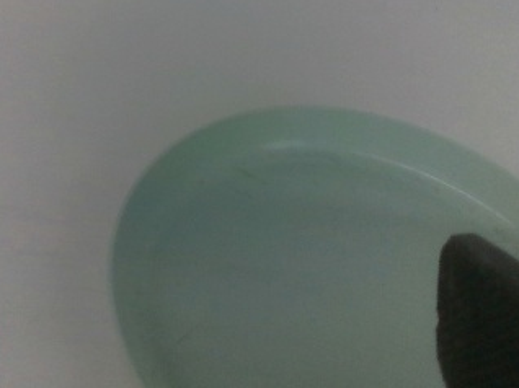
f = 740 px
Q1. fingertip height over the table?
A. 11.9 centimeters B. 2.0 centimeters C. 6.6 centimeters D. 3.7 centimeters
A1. A

